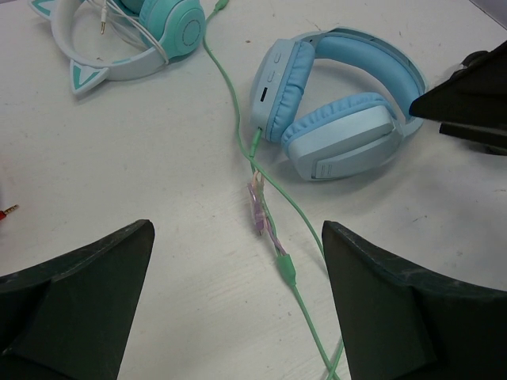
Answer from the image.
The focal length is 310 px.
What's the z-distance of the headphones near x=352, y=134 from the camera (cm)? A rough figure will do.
28 centimeters.
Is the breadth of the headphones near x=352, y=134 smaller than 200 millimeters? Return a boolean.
True
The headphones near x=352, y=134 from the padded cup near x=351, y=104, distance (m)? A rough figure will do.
0.03 meters.
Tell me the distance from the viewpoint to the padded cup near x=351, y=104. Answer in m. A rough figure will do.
0.28 meters.
